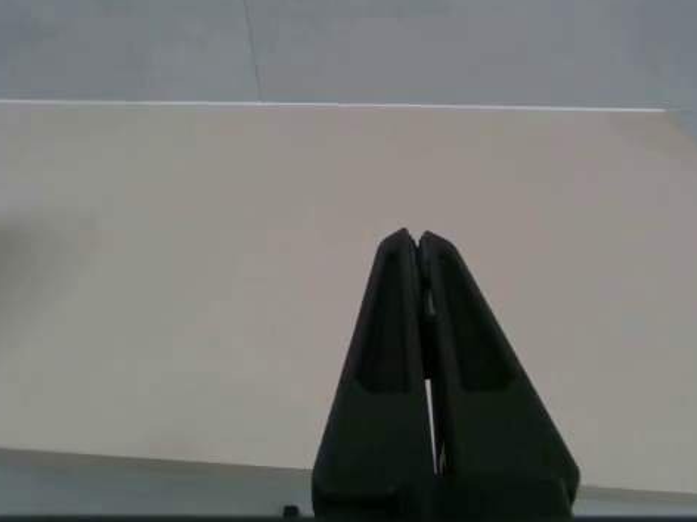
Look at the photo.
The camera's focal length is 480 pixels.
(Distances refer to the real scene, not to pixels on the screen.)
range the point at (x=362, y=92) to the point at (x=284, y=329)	18 in
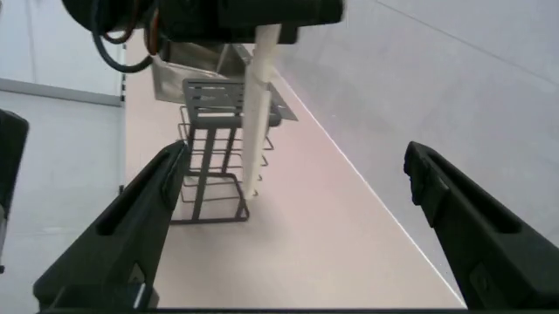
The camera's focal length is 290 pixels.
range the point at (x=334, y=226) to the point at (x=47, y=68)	78 in
